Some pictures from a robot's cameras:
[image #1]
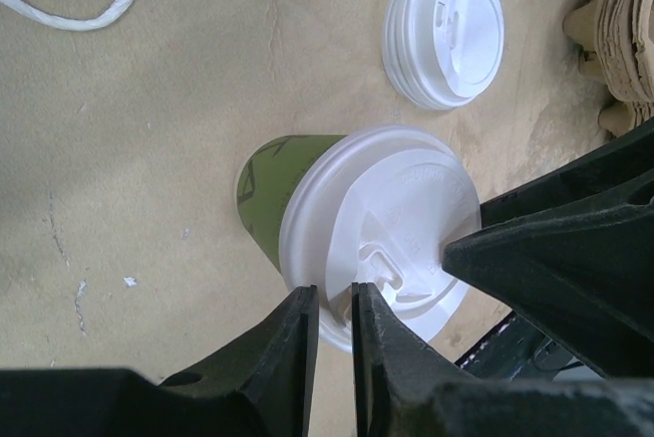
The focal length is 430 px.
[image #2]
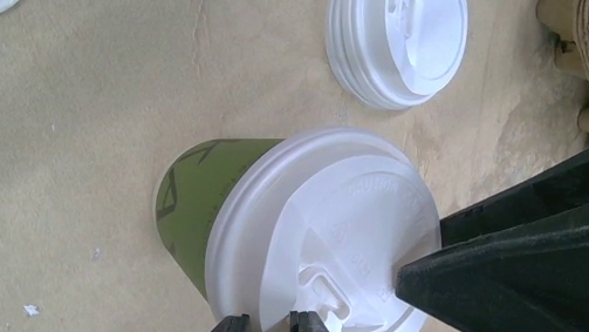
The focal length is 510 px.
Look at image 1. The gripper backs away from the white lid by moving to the left.
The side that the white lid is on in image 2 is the right.
